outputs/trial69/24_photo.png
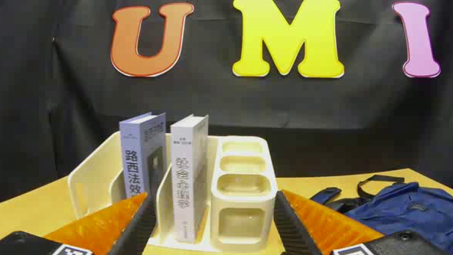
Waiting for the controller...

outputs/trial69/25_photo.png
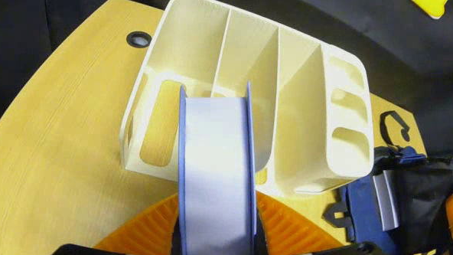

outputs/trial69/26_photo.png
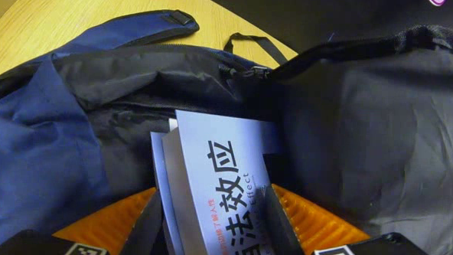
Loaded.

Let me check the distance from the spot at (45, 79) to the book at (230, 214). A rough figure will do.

0.15 metres

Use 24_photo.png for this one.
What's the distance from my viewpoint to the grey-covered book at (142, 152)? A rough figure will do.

0.35 metres

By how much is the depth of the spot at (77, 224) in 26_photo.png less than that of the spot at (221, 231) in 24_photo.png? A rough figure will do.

0.27 metres

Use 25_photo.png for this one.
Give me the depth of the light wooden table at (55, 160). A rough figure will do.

0.28 metres

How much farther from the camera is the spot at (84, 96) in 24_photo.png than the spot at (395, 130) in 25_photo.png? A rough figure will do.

0.10 metres

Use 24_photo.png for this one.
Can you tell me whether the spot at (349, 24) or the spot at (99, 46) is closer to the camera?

the spot at (349, 24)

